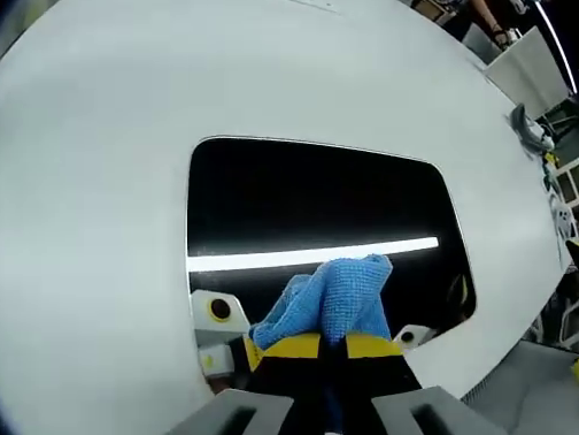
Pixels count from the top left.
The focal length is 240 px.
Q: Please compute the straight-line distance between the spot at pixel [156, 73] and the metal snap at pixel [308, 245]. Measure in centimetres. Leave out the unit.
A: not found
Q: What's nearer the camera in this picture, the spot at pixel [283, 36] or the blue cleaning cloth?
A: blue cleaning cloth
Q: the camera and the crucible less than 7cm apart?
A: no crucible visible
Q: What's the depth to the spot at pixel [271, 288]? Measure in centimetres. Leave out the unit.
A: 13.2
